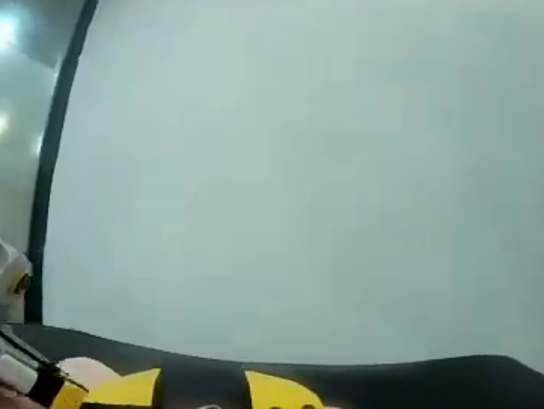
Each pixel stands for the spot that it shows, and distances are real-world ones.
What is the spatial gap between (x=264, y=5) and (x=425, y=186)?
60.9 centimetres

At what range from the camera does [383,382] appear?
1.220ft

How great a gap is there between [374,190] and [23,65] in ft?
3.92

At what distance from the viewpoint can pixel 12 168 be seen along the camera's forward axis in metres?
0.78

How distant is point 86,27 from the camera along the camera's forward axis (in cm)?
104.4

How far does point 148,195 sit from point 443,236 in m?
0.65

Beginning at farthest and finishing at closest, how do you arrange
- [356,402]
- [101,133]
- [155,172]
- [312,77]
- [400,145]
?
[101,133] → [155,172] → [312,77] → [400,145] → [356,402]

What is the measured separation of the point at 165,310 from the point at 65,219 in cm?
48.4

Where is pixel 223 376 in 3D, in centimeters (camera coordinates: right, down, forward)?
(-6.6, 26.7, 43.9)

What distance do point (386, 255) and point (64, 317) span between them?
89.3cm

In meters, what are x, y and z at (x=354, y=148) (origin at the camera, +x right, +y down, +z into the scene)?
(0.160, -0.106, 0.586)

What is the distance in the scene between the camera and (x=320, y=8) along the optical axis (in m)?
0.68

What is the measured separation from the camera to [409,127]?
0.56m

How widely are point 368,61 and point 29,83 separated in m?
1.09

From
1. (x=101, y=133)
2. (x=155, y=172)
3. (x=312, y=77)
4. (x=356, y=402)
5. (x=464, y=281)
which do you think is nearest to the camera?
(x=356, y=402)

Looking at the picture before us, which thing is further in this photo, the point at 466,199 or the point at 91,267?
the point at 91,267

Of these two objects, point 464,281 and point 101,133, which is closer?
point 464,281

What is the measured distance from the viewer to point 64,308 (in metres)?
0.77

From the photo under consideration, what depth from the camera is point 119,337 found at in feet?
2.23

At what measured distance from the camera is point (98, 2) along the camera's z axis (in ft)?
3.56

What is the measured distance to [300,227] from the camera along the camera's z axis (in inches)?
23.26

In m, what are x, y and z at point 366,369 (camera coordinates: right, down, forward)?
(0.166, 0.259, 0.453)
